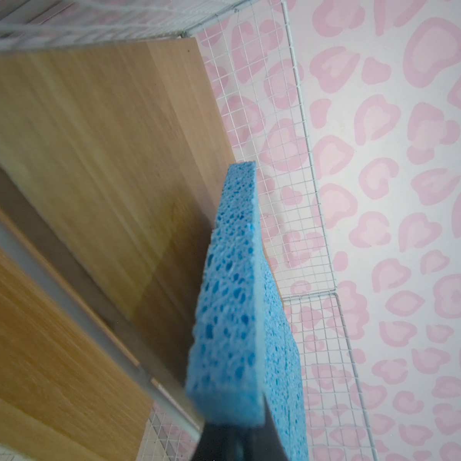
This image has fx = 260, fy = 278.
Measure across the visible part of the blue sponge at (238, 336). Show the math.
Real span ≈ 8.6 cm
Edges: (224, 183), (247, 427)
Span in the image = sqrt((247 - 224)^2 + (427 - 183)^2) = 245 px
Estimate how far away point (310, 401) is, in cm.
56.9
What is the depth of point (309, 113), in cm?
39.1
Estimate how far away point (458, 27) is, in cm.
32.5
